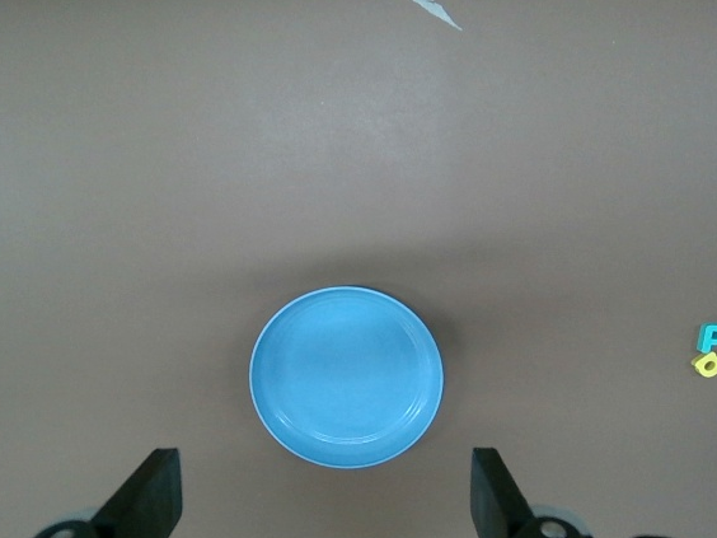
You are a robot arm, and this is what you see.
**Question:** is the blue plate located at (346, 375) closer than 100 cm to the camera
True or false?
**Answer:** true

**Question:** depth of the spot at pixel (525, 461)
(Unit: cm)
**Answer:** approx. 53.8 cm

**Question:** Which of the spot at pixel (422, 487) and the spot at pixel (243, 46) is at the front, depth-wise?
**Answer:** the spot at pixel (243, 46)

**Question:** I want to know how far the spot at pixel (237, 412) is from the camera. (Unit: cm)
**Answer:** approx. 53.3 cm

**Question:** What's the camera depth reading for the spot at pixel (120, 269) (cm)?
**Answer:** approx. 50.6 cm

